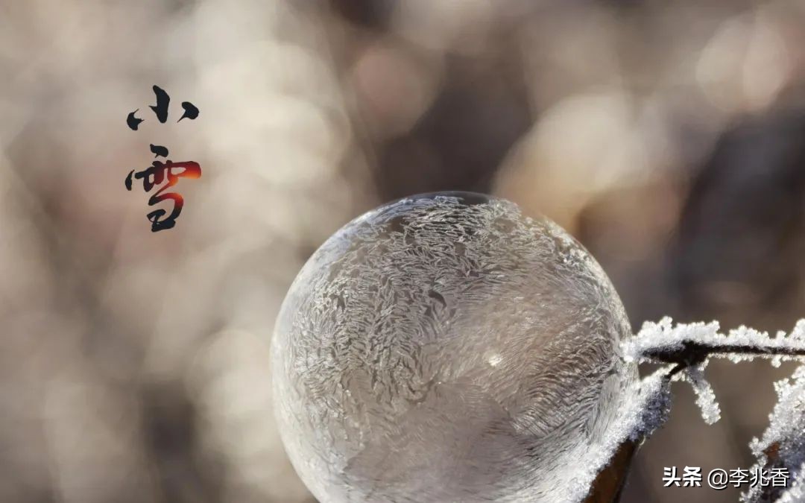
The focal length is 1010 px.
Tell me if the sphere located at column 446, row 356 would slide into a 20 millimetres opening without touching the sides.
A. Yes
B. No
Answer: B
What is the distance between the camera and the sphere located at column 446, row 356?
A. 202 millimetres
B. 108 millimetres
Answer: B
